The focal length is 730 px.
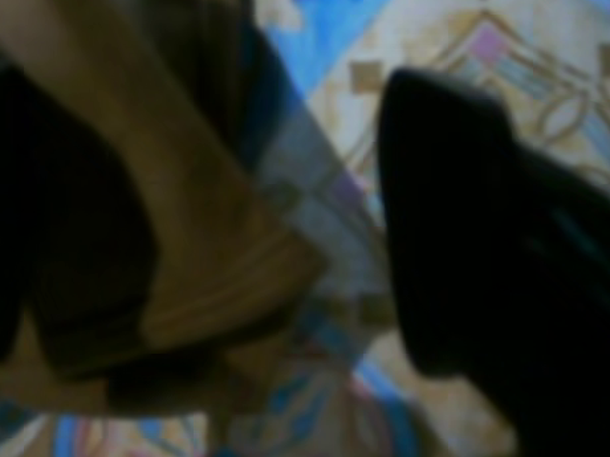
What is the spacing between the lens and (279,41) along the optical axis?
168 mm

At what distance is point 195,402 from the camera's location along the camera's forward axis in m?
0.168

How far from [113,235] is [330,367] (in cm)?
6.3

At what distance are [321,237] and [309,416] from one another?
0.040m

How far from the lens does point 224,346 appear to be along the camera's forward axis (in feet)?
0.540

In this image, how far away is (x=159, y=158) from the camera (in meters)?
0.126

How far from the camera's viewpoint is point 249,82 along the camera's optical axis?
16.9 centimetres

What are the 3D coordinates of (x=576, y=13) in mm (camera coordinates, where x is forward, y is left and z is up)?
(163, -57, 47)

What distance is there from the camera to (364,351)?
0.168 m

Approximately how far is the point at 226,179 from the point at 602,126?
84 mm

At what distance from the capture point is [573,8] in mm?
163

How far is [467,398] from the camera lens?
0.167m

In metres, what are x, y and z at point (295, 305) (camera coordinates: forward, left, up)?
(0.169, 0.003, -0.017)

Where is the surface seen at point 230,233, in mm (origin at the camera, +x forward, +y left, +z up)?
(133, 14, -1)

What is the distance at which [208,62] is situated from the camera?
6.41 inches
